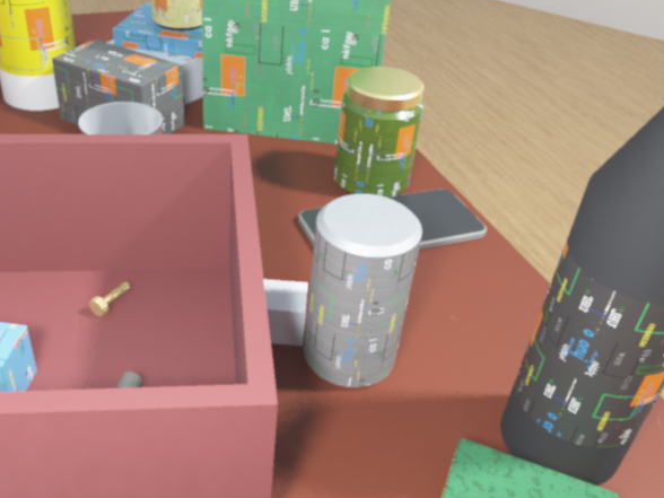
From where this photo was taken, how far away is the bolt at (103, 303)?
20.5 inches
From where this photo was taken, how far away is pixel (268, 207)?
26.4 inches
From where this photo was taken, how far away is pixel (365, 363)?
19.0 inches
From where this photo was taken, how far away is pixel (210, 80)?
29.4 inches
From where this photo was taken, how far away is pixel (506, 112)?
102.2 inches
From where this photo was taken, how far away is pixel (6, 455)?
12.7 inches
